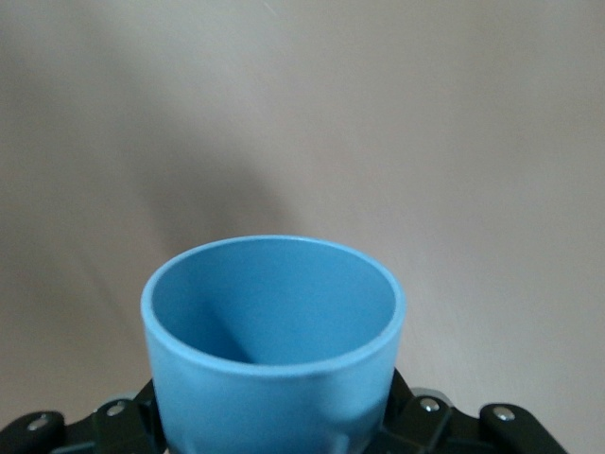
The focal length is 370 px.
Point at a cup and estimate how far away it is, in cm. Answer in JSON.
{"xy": [274, 330], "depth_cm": 14.9}
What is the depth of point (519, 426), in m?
0.097
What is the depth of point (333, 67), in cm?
33.2
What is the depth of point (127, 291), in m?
0.339
